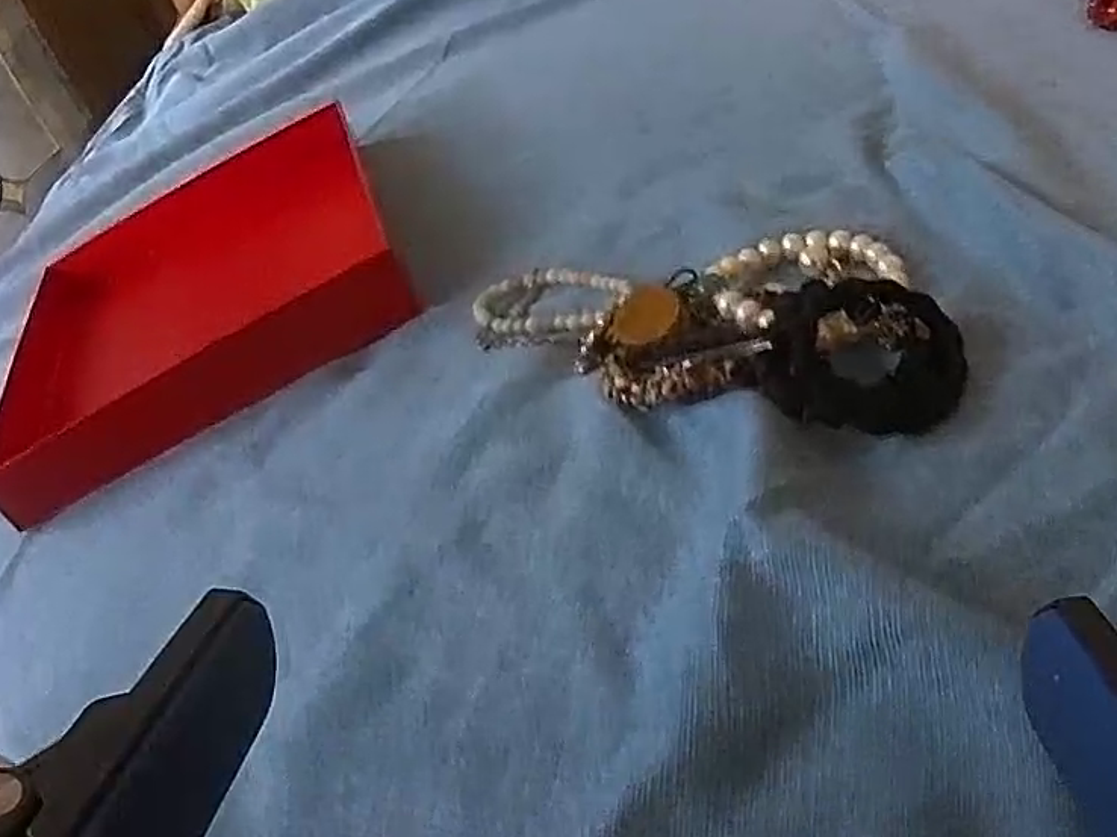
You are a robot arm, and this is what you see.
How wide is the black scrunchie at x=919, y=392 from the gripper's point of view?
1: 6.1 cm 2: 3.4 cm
1
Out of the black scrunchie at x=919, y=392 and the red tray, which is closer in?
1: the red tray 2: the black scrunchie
2
